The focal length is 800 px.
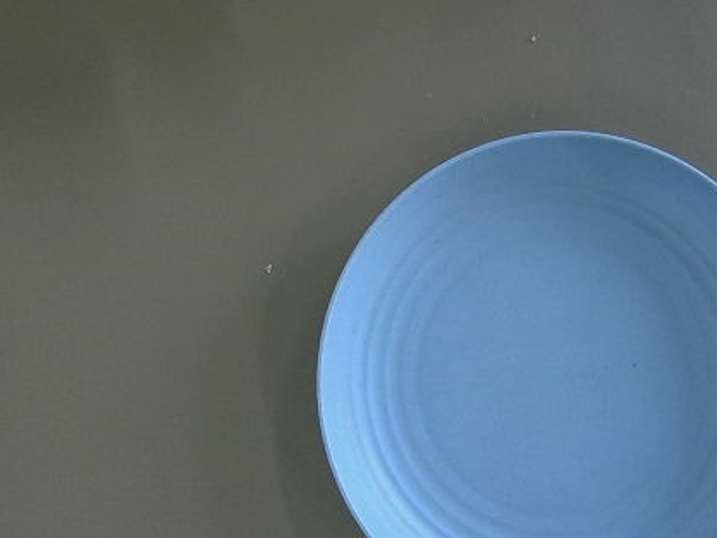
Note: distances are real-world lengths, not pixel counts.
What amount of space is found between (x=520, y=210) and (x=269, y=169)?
122mm

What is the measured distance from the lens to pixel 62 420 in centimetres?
37.9

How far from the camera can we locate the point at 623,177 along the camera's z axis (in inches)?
14.53

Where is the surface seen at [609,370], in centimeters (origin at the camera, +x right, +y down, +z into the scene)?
(11.9, 4.8, 37.5)

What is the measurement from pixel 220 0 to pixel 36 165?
11.8cm

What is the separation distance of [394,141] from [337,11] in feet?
0.230

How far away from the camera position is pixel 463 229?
0.376 meters

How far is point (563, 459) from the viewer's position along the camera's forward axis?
0.372 metres

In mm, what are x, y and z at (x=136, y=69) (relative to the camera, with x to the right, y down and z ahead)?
(-106, -96, 389)

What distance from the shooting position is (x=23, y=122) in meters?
0.388

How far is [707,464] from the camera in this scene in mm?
367

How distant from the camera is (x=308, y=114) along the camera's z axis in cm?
38.8

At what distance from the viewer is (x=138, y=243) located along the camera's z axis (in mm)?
384

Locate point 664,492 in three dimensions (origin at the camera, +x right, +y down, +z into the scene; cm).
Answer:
(14.3, 10.5, 36.8)

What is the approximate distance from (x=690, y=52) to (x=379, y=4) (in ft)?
0.513

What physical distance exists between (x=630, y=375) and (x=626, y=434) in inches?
1.08

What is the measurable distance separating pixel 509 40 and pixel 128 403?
0.252 metres

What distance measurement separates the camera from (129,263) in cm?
38.3
